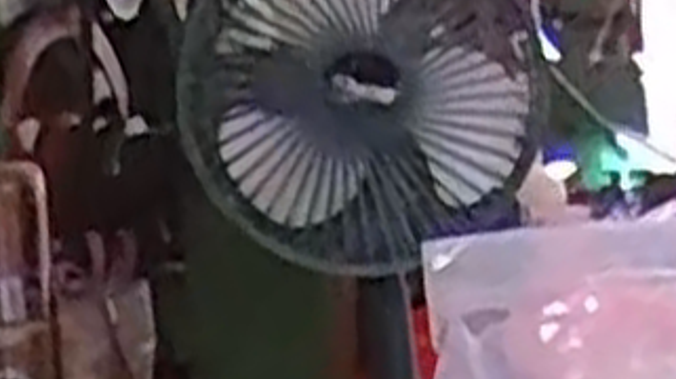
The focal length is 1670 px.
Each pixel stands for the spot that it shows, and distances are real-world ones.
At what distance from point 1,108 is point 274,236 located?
536 mm

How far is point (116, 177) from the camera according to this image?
1.30 m

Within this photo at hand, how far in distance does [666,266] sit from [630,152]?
1839 mm

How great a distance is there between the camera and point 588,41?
267.4 cm

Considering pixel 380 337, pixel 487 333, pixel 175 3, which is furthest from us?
pixel 175 3

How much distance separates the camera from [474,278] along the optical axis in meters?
0.63

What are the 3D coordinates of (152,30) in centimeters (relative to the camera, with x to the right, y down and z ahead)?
(-15.2, -13.1, 137.1)

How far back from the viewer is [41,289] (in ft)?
2.56

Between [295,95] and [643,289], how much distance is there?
18.7cm

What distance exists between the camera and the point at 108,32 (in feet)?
4.35

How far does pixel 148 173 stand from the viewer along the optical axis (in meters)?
1.31

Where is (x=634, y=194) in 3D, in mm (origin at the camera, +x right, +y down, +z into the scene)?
(433, 8, 2432)

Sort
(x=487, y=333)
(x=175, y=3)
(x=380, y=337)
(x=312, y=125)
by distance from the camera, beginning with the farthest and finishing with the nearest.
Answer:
(x=175, y=3) → (x=380, y=337) → (x=312, y=125) → (x=487, y=333)

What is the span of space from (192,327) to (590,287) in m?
0.64

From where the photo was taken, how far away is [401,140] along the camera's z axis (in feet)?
2.46

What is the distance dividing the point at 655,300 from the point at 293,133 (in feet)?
0.61

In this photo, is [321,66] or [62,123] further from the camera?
[62,123]

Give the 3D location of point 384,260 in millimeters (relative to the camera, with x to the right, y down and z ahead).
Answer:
(22, 33, 777)

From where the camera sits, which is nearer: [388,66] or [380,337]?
[388,66]

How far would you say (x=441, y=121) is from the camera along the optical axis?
74.8cm

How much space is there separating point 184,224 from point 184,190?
1.16 inches

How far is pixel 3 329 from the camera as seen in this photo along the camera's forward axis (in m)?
0.75

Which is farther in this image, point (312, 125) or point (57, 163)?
point (57, 163)
